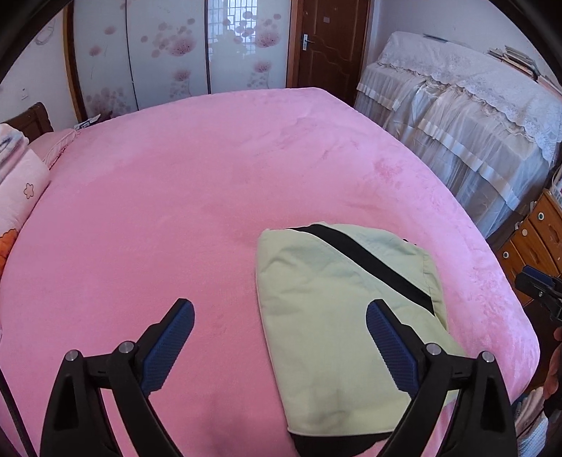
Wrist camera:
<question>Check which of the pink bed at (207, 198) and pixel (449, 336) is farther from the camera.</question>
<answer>The pink bed at (207, 198), by depth.</answer>
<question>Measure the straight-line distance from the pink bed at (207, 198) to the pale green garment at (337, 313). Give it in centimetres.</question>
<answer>Around 36 cm.</answer>
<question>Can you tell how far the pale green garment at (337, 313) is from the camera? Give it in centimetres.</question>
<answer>That's 25 cm.</answer>
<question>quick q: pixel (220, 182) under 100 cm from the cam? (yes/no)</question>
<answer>yes</answer>
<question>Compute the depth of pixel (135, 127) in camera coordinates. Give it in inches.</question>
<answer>Depth: 33 in.</answer>
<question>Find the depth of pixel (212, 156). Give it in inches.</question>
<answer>Close to 23 in.</answer>
